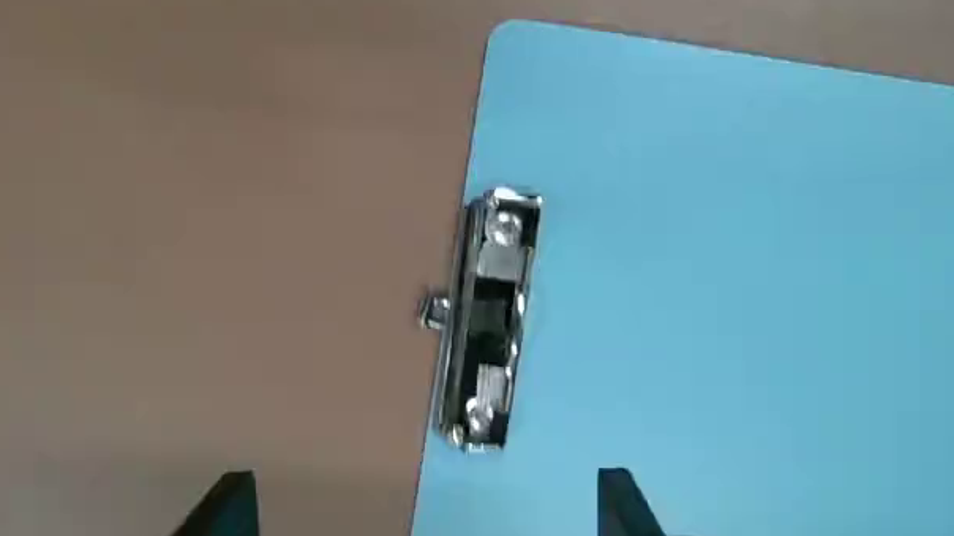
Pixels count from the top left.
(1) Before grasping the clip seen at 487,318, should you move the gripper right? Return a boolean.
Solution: true
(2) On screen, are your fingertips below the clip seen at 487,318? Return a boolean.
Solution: true
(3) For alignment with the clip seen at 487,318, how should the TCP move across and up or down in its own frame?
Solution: right: 1.6 cm, then up: 2.6 cm
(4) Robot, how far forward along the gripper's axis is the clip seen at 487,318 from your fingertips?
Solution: 7.0 cm
